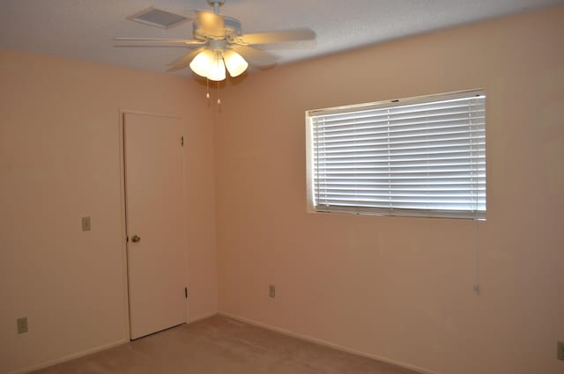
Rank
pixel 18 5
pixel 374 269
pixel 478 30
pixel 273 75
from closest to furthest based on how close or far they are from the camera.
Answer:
1. pixel 18 5
2. pixel 478 30
3. pixel 374 269
4. pixel 273 75

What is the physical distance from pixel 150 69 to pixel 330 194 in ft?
6.70

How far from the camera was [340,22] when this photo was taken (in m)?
2.77

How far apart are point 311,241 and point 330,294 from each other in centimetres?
49

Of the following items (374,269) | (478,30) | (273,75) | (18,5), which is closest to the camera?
(18,5)

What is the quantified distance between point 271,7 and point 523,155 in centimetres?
184

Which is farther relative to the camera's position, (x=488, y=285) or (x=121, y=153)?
(x=121, y=153)

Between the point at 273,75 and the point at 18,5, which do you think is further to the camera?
the point at 273,75

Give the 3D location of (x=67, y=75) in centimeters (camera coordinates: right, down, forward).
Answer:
(-179, -93, 352)

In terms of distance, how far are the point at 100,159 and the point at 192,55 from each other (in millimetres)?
1888

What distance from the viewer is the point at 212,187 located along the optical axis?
4.63m

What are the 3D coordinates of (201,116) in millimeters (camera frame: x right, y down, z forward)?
(-861, -753, 4512)

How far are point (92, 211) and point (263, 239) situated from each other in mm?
1580

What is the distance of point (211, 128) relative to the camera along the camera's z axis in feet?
15.1

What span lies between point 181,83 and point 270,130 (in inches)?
42.4

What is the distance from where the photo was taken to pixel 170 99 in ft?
13.9

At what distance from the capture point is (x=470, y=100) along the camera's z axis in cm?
296

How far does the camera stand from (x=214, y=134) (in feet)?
15.1

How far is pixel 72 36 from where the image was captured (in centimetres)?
294

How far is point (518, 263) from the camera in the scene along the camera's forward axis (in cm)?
276

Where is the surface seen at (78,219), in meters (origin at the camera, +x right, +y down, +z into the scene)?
(-1.73, 0.28, 3.59)

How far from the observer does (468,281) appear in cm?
295

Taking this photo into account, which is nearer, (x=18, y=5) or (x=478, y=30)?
(x=18, y=5)
